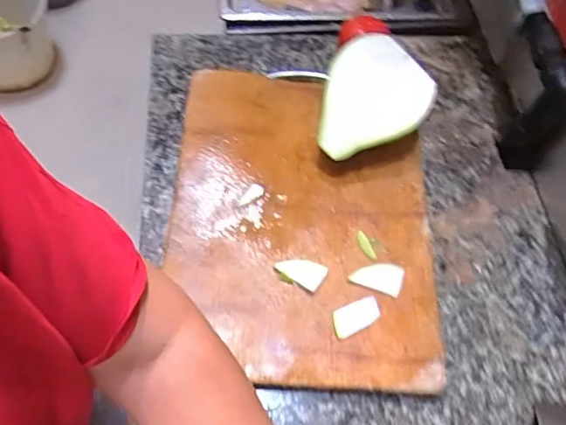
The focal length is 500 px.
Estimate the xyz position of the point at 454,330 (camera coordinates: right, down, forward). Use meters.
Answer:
(0.187, 0.129, 0.547)

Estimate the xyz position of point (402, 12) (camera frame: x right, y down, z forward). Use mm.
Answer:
(186, -311, 780)

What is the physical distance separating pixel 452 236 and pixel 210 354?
0.381 metres

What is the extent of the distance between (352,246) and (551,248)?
9.66 inches

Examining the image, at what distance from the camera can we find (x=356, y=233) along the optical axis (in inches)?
22.35

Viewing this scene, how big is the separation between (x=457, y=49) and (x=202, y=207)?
1.452 feet

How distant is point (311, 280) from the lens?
54.0 centimetres

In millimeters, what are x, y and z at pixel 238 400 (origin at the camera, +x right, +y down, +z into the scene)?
(-28, 120, 320)

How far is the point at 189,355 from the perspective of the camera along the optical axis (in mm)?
310

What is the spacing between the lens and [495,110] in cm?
68.4

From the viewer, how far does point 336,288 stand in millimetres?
540

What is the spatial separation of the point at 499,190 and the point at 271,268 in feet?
1.015

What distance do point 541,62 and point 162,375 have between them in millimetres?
515

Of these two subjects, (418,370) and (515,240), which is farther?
(515,240)

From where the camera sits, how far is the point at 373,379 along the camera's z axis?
1.632 ft

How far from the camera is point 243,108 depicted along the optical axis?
634mm

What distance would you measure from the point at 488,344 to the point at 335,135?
28.3cm

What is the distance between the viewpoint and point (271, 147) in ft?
2.024

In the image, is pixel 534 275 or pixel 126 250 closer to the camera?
pixel 126 250

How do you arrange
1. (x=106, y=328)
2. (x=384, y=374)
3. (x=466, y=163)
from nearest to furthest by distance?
1. (x=106, y=328)
2. (x=384, y=374)
3. (x=466, y=163)

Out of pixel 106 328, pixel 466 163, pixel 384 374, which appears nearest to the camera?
pixel 106 328

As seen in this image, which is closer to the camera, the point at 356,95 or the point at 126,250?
the point at 126,250

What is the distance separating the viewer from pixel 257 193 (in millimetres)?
588
